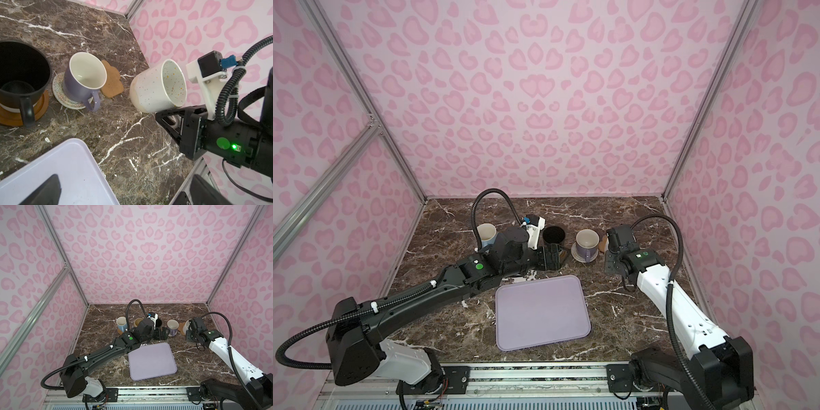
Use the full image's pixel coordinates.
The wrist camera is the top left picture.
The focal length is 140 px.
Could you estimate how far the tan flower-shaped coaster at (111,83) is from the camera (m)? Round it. about 0.44 m
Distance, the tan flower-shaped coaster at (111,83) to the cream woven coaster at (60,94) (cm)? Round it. about 16 cm
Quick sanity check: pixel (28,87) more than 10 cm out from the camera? yes
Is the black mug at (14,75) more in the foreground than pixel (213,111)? no
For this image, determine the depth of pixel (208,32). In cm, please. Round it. about 54 cm
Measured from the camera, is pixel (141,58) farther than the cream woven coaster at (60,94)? yes
